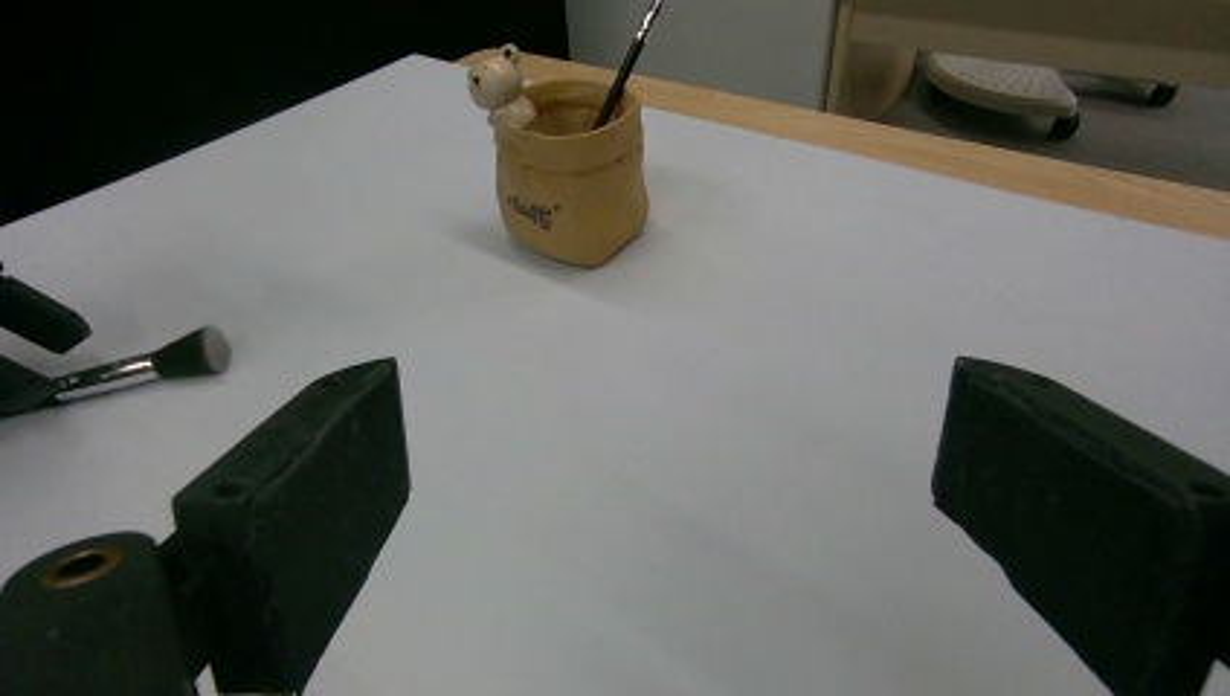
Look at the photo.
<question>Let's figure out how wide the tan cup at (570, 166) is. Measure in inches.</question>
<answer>I'd put it at 3 in.</answer>
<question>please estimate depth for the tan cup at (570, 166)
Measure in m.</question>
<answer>Roughly 0.30 m.</answer>
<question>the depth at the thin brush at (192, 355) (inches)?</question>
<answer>12 in from the camera.</answer>
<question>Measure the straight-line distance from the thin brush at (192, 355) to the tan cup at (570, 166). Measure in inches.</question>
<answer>Best guess: 8 in.</answer>
